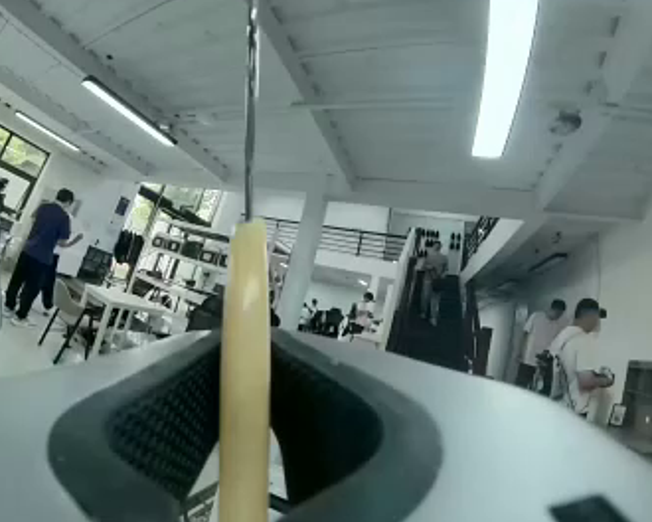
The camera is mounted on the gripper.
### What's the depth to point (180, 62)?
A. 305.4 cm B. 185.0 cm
B

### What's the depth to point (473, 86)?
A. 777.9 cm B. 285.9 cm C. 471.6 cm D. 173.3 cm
D

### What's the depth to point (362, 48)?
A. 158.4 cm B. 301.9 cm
A

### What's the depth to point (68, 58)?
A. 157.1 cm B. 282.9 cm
A

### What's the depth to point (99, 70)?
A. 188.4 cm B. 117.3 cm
A

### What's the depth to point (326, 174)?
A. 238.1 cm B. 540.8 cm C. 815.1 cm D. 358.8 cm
D

